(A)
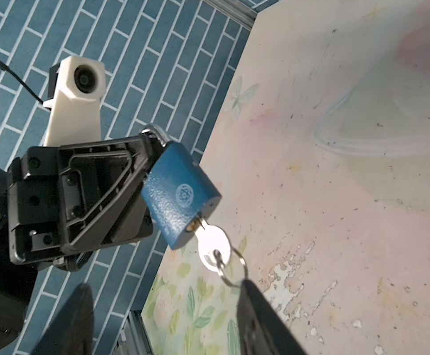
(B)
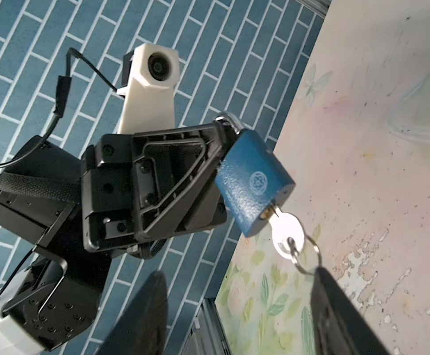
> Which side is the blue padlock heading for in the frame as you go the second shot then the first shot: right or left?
left
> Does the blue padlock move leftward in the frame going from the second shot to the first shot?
yes
